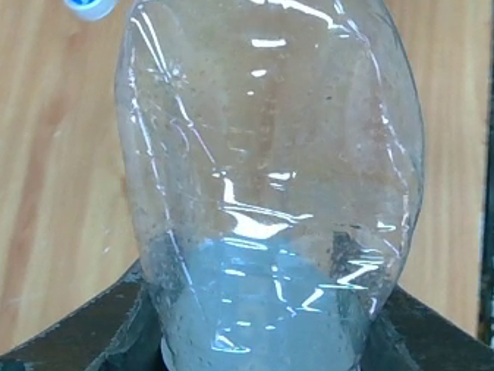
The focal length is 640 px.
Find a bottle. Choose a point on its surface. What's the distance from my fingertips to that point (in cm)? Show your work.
Where the fingertips would meet: pixel (260, 246), depth ≈ 14.9 cm
Bottle: pixel (270, 120), depth ≈ 9.3 cm
Forward = object depth - fingertip depth = 9.3 - 14.9 = -5.6 cm
Right of the fingertips ≈ 0.2 cm
Down from the fingertips ≈ -2.5 cm
Total distance = √(forward² + right² + down²) = √((-5.6)² + 0.2² + (-2.5)²) = 6.1 cm
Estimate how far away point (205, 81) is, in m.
0.093
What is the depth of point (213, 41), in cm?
9.4
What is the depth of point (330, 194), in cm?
9.3
